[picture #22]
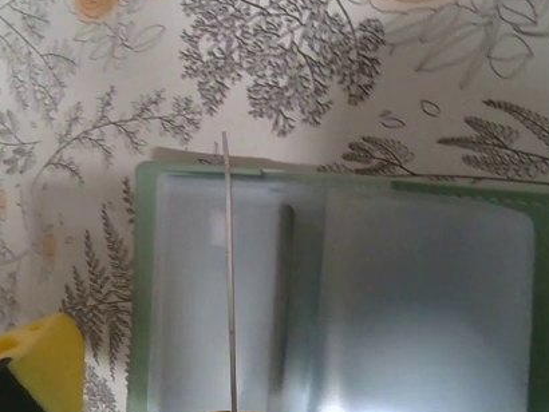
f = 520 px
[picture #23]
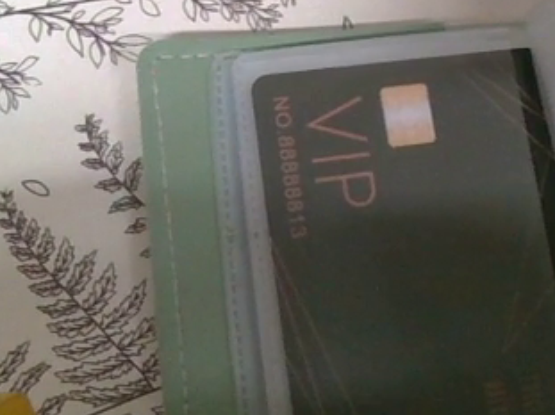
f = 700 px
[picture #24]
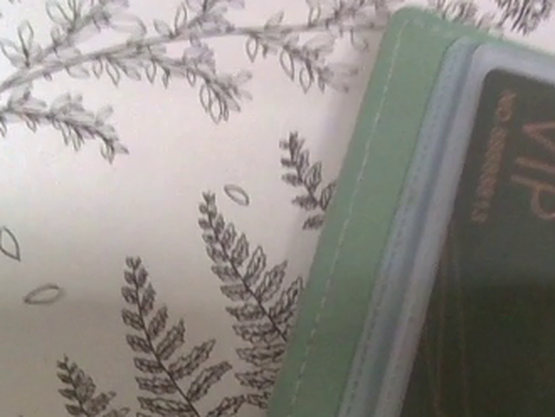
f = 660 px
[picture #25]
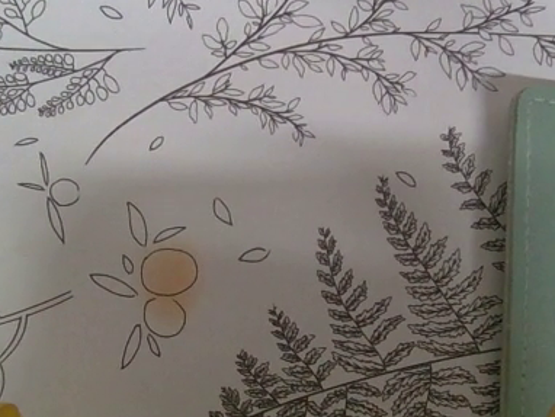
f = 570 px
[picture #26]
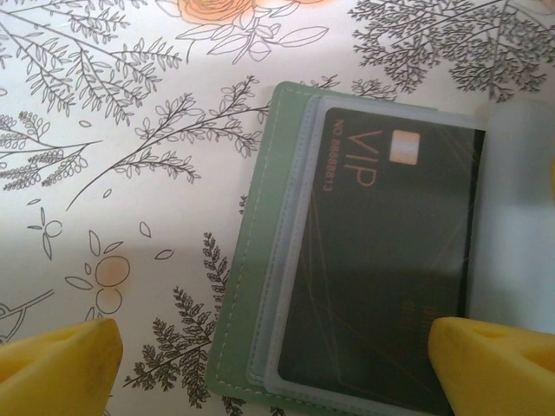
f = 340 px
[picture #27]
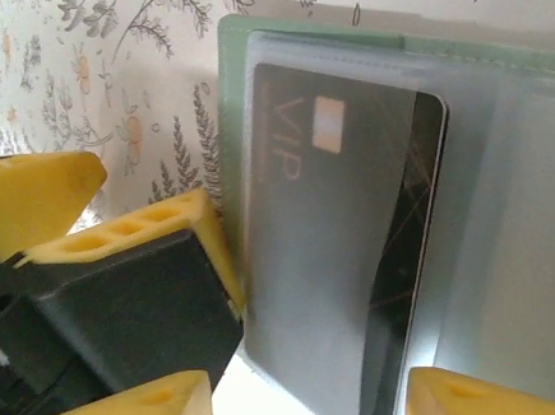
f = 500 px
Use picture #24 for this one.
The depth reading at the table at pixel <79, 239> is 12.8 cm.
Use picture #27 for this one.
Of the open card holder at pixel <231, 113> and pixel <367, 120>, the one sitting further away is the open card holder at pixel <231, 113>.
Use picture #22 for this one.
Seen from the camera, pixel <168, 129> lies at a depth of 19.9 cm.
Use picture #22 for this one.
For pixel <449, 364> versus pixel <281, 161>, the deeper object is pixel <281, 161>.
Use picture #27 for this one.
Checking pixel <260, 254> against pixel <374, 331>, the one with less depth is pixel <374, 331>.
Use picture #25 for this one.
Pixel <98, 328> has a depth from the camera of 12.7 cm.
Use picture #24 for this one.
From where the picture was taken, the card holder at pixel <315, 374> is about 11.2 cm away.
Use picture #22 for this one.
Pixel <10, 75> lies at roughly 27.9 cm from the camera.
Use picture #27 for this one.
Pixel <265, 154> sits 12.5 cm from the camera.
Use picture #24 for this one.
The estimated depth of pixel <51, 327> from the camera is 12.3 cm.
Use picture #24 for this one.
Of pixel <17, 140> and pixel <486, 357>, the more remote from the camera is pixel <17, 140>.
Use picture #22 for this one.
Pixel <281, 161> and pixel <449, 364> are 7.6 cm apart.
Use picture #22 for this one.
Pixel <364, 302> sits 14.2 cm from the camera.
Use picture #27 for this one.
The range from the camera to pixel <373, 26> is 10.7 cm.
